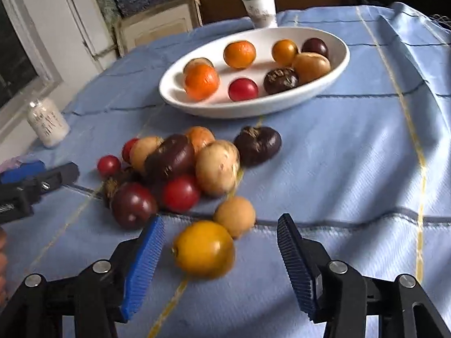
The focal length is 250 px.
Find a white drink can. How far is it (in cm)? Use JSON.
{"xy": [48, 123], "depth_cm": 36.8}
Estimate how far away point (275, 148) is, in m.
0.206
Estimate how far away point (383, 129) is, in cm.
19.6
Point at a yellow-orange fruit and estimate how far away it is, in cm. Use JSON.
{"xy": [204, 249], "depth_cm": 13.7}
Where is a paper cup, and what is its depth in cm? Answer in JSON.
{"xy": [260, 9], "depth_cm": 46.2}
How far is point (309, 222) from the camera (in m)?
0.160
